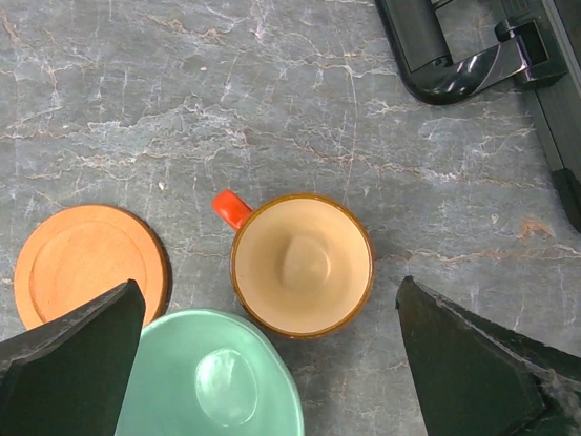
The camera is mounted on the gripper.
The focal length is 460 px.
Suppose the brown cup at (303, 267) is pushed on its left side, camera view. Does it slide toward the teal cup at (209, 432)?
no
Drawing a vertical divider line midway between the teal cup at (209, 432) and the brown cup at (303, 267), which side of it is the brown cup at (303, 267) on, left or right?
right
